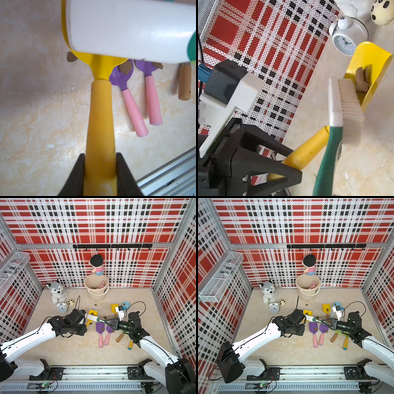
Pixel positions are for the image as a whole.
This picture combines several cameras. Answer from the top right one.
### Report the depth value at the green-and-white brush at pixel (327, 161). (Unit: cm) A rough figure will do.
11

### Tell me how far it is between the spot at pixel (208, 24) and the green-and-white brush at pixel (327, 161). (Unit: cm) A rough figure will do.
62

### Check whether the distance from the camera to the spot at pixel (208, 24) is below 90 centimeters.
Yep.

